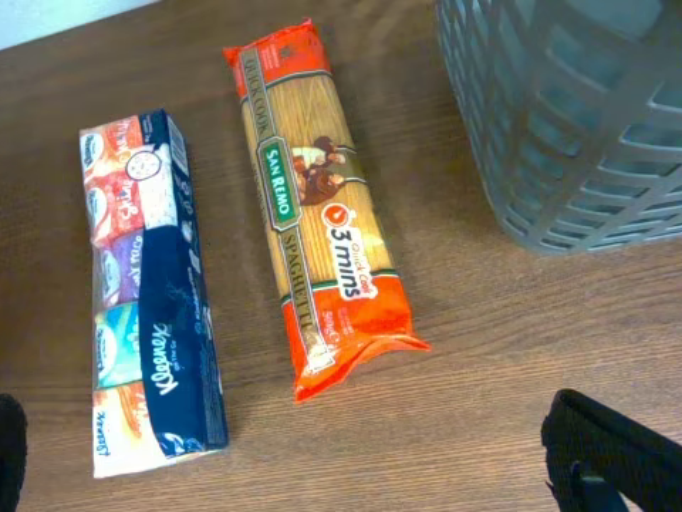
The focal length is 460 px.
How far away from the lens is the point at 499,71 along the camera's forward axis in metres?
0.20

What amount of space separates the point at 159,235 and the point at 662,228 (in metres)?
0.31

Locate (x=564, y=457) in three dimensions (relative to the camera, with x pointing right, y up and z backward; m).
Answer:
(0.043, -0.038, -0.090)

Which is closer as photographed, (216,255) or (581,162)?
(581,162)

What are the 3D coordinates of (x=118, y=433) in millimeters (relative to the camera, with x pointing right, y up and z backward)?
(-139, -111, -279)

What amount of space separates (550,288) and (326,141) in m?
0.19

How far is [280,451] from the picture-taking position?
0.32 metres

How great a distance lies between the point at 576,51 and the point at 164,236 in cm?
27.1

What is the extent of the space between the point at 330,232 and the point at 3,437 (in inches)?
10.01

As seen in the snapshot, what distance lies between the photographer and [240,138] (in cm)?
40.6

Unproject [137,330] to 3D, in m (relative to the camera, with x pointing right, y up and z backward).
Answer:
(-0.134, -0.049, -0.294)

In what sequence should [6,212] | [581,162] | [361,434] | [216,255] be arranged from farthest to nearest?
[6,212], [216,255], [361,434], [581,162]

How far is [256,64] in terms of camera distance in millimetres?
386

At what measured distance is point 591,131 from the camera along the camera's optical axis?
0.16 meters

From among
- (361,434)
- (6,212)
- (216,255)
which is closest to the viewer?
(361,434)

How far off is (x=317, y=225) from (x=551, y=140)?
0.578 feet

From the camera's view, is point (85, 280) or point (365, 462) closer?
point (365, 462)

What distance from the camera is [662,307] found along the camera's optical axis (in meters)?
0.31

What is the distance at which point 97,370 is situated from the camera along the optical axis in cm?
29.4

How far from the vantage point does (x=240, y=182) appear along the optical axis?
15.40 inches

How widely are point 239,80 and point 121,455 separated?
302 millimetres

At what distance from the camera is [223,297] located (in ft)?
1.18

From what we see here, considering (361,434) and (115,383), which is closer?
(115,383)
